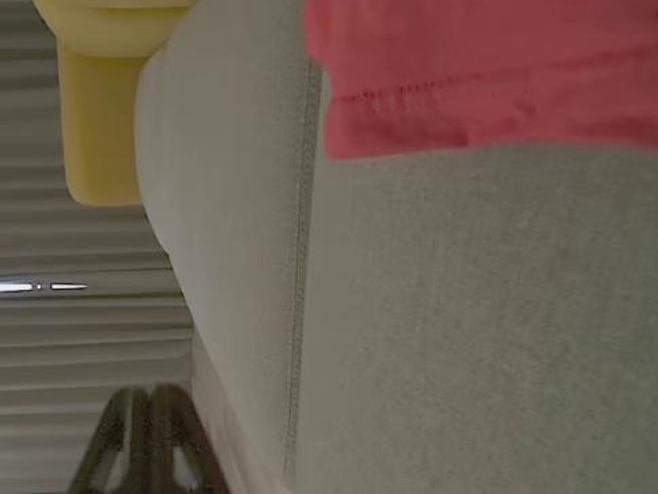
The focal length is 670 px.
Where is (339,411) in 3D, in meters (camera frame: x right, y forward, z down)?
(0.006, 0.332, 0.080)

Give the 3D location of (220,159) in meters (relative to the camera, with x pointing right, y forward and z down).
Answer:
(-0.120, 0.768, -0.098)

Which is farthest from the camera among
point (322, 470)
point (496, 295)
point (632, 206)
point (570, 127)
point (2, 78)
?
point (2, 78)

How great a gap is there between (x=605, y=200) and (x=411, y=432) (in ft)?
0.377

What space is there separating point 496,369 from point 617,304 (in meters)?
0.047

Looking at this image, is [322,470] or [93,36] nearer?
[322,470]

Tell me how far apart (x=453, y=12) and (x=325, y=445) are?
0.242m

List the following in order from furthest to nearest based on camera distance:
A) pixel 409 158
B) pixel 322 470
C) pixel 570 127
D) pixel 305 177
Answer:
pixel 305 177 > pixel 322 470 > pixel 409 158 > pixel 570 127

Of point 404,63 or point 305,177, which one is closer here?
point 404,63

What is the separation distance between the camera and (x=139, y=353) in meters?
3.858

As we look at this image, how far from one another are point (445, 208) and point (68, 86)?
270.7 cm

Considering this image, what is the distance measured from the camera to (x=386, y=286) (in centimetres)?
28.5

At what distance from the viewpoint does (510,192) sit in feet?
0.689

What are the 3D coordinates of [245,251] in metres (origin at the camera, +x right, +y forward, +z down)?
(-0.081, 0.668, 0.003)

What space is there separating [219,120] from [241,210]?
14.8 cm

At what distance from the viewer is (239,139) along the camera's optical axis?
683mm

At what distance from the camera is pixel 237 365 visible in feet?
2.365

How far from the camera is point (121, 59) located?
2618 millimetres

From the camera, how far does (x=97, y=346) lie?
3.774 metres

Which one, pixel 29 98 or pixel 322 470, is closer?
pixel 322 470

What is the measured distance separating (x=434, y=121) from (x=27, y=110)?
364.3 cm

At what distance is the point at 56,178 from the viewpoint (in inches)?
137.92

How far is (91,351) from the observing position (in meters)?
3.771
